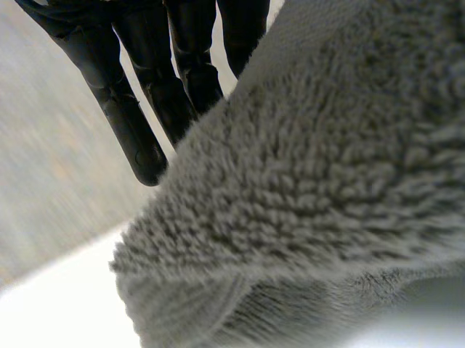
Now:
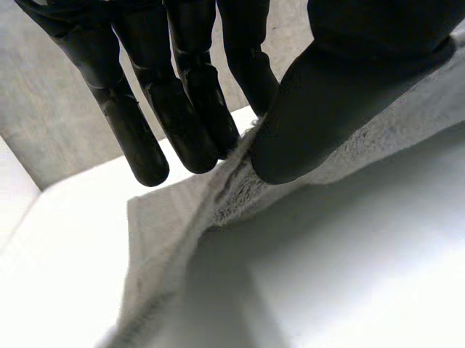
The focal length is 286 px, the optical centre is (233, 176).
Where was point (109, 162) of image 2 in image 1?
[61, 259]
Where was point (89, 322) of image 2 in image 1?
out of view
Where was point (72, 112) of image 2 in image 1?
[5, 199]
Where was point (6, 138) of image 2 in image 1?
out of view
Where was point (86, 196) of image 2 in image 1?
[11, 332]
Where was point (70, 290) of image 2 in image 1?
out of view
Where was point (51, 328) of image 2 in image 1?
out of view
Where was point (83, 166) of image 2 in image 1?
[25, 271]
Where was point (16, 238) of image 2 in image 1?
out of view
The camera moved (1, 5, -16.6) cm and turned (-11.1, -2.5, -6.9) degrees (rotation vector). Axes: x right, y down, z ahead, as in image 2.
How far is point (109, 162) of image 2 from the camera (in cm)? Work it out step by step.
Match in image 1: (61, 259)
Lens distortion: small
With the camera's turn undone = (61, 259) rotated by (11.1, 2.5, 6.9) degrees = (77, 181)
Parallax in x = 77 - 109 = -32 px
Pixels from centre = 77 - 233 = -156 px
Depth = (focal length · move right - pixels from centre · move ahead) / parallax = (286 · 1 - (-156) · (-16.6)) / (-32) = (286 - 2589.6) / (-32) = -2303.6 / (-32) = 72.0 cm
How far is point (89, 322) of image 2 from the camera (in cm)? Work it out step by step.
Match in image 1: out of view, so can't triangulate
Depth by eye ≈ 30.0 cm
